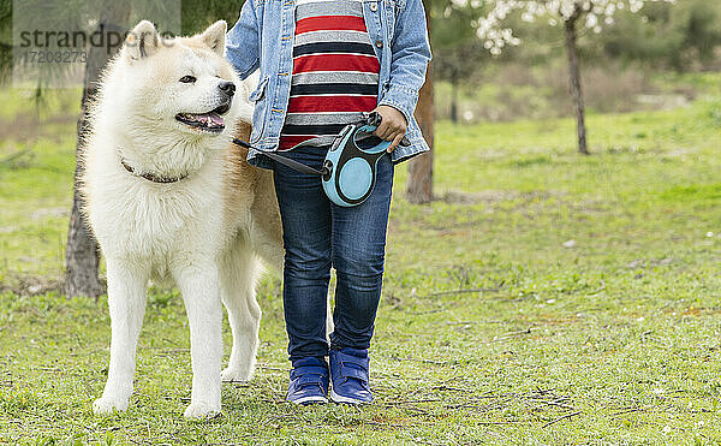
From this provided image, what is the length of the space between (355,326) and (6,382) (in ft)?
6.09

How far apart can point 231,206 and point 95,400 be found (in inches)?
36.5

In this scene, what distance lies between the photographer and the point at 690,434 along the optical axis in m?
5.33

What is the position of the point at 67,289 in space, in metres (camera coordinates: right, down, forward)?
(-2.05, 0.46, 11.70)

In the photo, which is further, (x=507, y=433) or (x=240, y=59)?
(x=240, y=59)

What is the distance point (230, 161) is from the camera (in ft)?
21.5

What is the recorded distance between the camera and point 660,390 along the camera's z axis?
251 inches

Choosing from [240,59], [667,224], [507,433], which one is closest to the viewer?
[507,433]

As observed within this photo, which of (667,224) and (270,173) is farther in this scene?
(667,224)

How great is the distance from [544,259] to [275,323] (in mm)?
3987

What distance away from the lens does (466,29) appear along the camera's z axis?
24.0 metres

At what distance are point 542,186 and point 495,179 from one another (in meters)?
1.84

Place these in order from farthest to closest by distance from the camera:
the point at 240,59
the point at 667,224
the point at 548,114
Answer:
the point at 548,114
the point at 667,224
the point at 240,59

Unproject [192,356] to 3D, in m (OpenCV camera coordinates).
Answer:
(-0.63, 0.50, 6.24)

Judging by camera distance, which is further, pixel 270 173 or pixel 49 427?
pixel 270 173

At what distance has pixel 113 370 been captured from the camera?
6.29 metres

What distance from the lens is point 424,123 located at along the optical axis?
17406 mm

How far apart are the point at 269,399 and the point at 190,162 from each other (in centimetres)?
109

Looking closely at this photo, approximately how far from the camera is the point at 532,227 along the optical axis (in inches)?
646

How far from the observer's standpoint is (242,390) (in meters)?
7.00

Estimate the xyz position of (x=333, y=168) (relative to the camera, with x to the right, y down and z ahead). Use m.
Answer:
(-0.09, -0.19, 5.83)

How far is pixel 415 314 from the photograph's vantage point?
10.5 meters

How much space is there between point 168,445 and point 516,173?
61.3 ft
